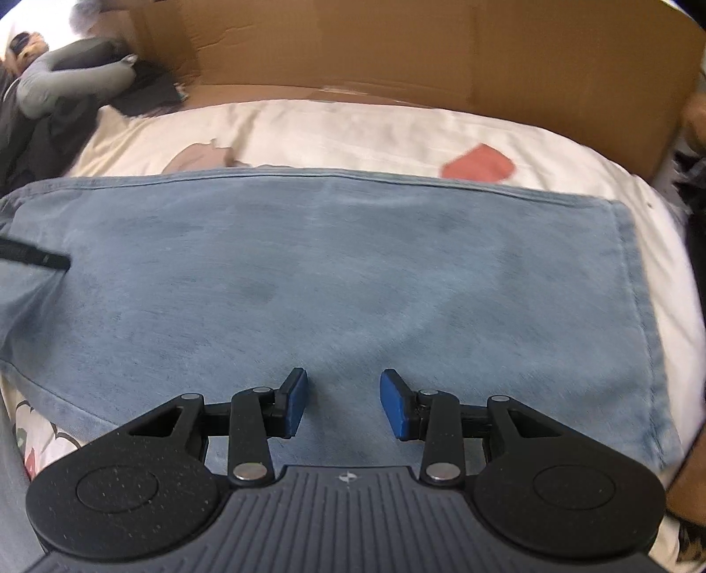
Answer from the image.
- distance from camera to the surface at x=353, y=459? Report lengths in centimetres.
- ~14.4 centimetres
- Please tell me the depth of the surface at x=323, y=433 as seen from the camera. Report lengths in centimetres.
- ~15.2 centimetres
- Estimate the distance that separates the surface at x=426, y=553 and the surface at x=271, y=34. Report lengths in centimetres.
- ~54.1 centimetres
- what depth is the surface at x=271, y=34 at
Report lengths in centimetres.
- ~35.1 centimetres
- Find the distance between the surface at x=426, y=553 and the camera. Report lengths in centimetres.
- ~3.8 centimetres
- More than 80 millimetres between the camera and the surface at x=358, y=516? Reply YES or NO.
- NO
